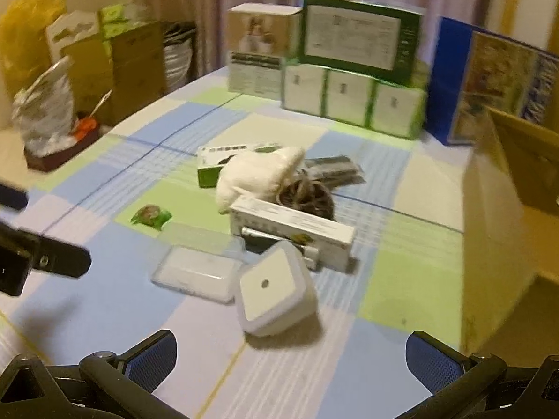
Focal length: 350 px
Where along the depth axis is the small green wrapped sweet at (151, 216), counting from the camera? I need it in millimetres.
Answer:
Measured from the camera, the small green wrapped sweet at (151, 216) is 369 mm away.
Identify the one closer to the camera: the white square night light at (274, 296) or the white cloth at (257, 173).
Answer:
The nearer to the camera, of the white square night light at (274, 296) and the white cloth at (257, 173), is the white square night light.
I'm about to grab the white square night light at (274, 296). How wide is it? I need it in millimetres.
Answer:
The real width of the white square night light at (274, 296) is roughly 67 mm.
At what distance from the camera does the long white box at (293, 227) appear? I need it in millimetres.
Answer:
In this image, the depth of the long white box at (293, 227) is roughly 332 mm.
